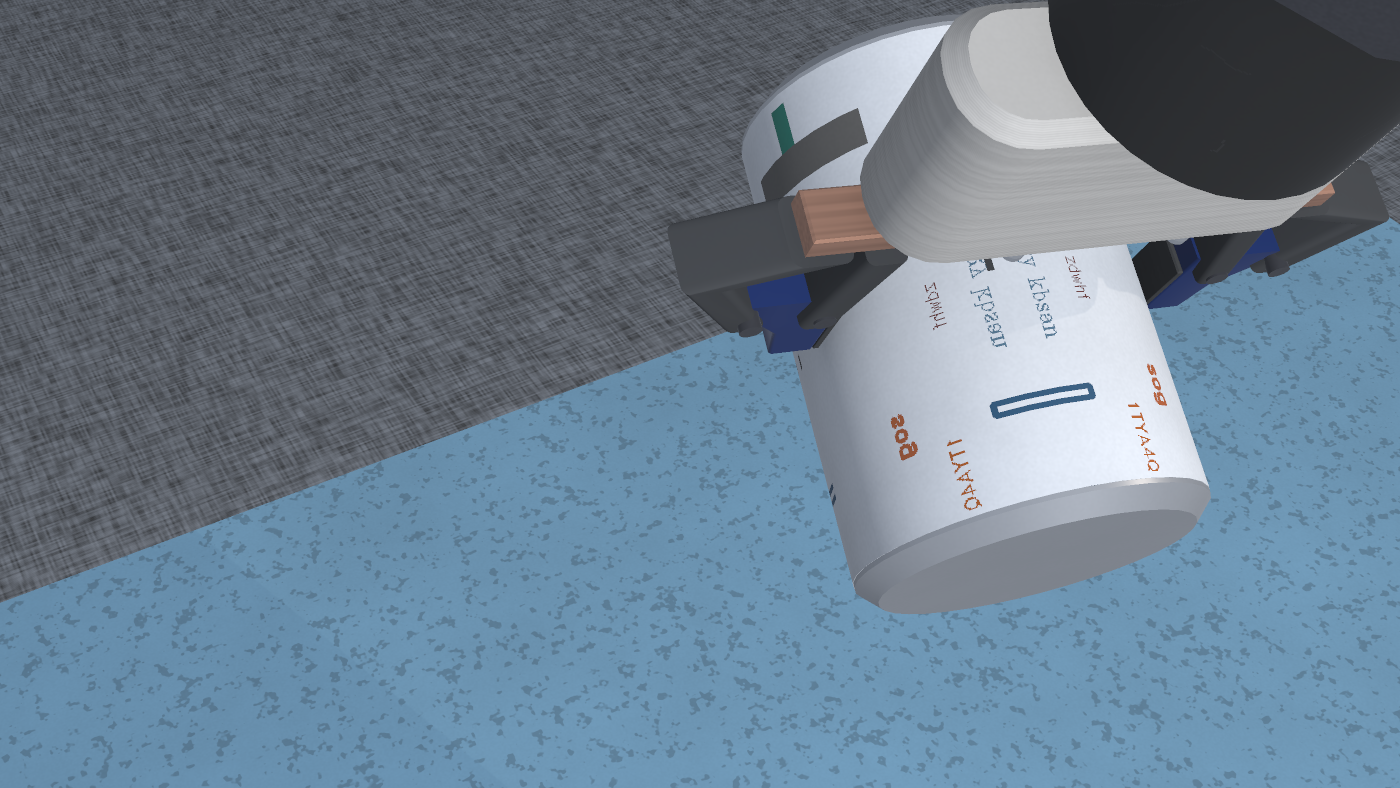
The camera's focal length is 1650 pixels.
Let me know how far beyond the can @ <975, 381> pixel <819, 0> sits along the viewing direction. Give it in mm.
2019 mm
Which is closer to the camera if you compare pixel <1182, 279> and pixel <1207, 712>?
pixel <1182, 279>
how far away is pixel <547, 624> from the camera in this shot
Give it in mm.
462 mm
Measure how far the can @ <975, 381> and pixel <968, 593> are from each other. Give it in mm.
58 mm
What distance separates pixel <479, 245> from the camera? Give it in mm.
1889 mm
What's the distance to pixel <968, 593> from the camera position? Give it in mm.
349 mm
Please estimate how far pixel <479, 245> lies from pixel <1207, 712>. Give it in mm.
1517 mm
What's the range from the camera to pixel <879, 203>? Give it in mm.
282 mm
